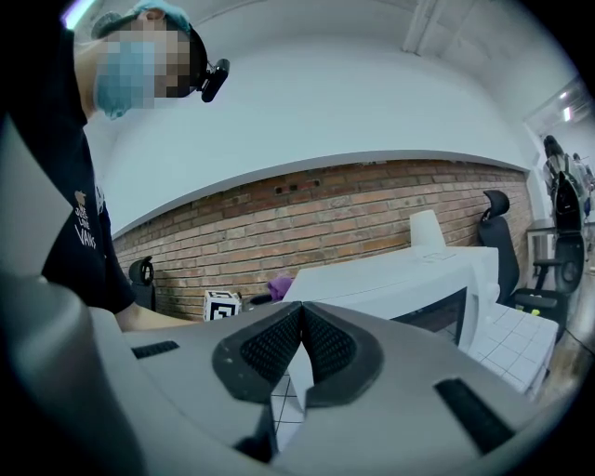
Compute the depth of the microwave near (399, 278) in camera coordinates. Answer in millimetres.
Answer: About 199 mm
I'd like the distance from the camera to the surface at (321, 243). Answer in millimetres.
Answer: About 653 mm
What's the as-the-crow-flies distance from the surface at (192, 128) to the surface at (377, 143)? Answer in millimetres.
Answer: About 1059 mm
How far from the camera would you say the surface at (192, 128) is? Answer in millimetres.
Answer: About 626 mm
Find the distance between the cloth near (280, 284) and the camera. Answer in millimetres.
Answer: About 340 mm
Pick the farther one: the surface at (408, 204) or the surface at (377, 143).
Answer: The surface at (408, 204)
Is the surface at (370, 112) out past 300 mm from the camera?
Answer: Yes
Estimate how far the microwave near (399, 278) lies from the cloth near (280, 284) in the physical scene. Answer in millimetres.
Answer: About 263 mm
